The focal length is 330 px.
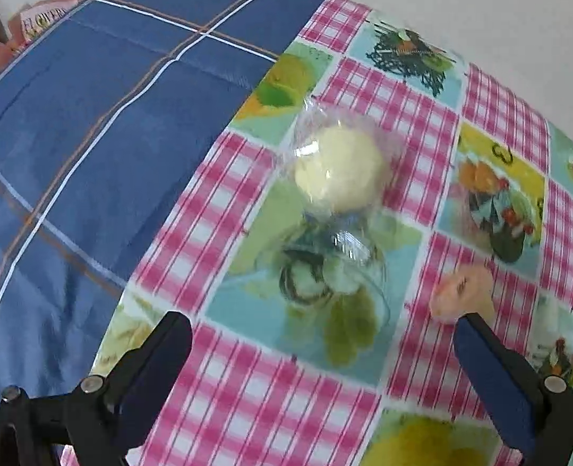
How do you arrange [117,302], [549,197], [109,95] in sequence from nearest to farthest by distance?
[117,302], [109,95], [549,197]

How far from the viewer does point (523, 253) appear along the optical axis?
0.756 ft

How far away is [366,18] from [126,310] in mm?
338

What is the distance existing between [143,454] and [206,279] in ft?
0.395

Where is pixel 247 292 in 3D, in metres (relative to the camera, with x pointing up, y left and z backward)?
(-0.036, 0.024, -0.194)

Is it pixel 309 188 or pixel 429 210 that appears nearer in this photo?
pixel 309 188

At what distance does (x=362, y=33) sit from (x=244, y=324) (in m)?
0.283

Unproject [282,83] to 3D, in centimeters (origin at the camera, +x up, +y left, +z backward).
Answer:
(12.4, 0.6, -25.1)

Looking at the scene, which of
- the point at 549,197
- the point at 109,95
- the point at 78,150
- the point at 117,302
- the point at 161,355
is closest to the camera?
the point at 161,355

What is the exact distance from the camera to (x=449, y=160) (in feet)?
0.806

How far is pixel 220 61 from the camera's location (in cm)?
25.7

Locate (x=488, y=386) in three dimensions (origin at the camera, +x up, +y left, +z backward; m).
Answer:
(-0.046, -0.058, -0.075)

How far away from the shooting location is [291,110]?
24.2 cm

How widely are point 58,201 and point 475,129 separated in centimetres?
35.8

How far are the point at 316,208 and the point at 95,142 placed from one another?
0.176 metres

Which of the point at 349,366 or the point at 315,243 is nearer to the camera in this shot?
the point at 349,366

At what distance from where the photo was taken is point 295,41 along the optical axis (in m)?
0.267

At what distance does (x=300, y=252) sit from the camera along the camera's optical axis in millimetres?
208

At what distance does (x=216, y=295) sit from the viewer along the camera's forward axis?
191 mm

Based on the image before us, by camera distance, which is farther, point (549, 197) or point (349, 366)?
point (549, 197)

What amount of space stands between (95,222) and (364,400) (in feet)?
0.687

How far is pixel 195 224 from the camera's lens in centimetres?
20.5

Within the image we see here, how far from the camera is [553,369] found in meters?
0.201
